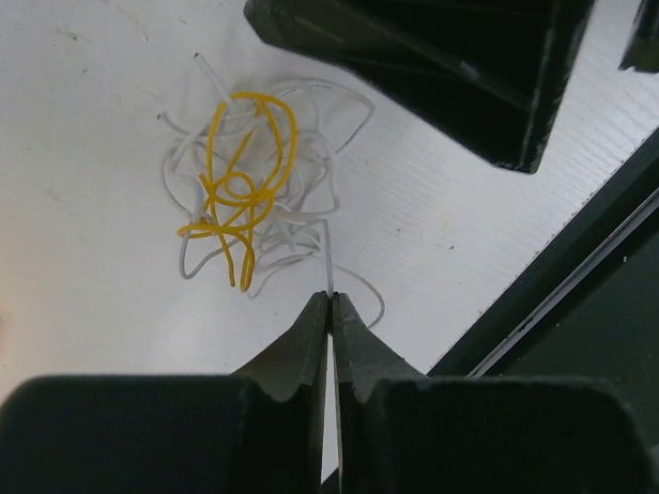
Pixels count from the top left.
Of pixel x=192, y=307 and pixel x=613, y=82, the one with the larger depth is pixel x=192, y=307.
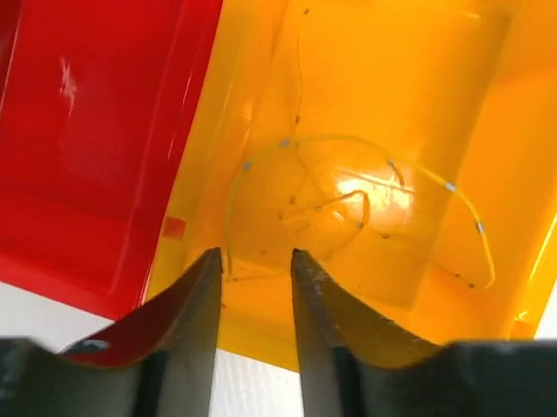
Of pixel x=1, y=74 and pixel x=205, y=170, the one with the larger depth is pixel x=1, y=74.
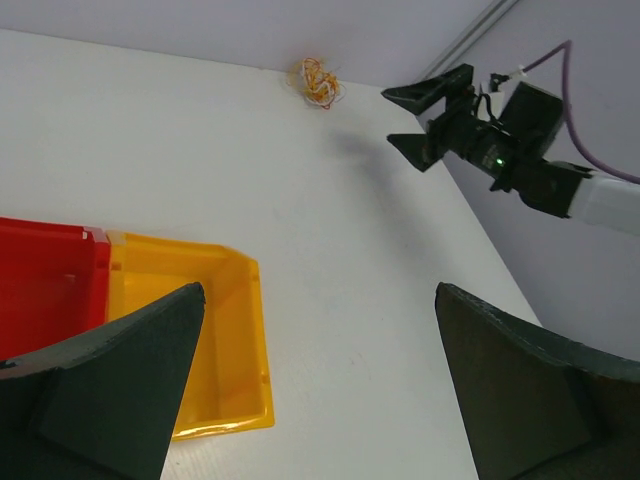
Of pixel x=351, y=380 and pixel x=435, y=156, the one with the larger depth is pixel x=435, y=156.
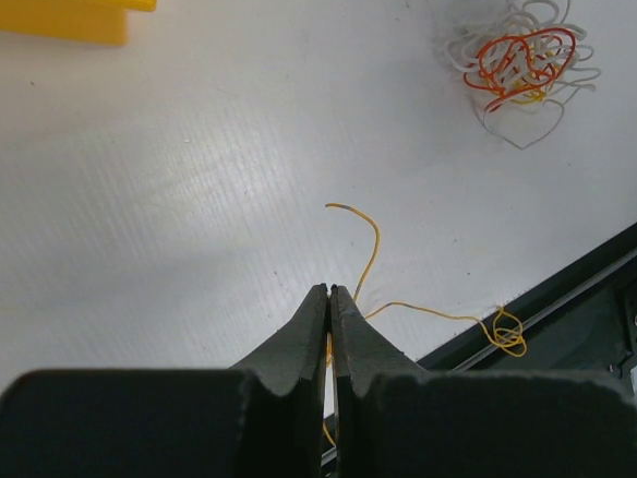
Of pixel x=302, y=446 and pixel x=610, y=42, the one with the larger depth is pixel x=610, y=42.
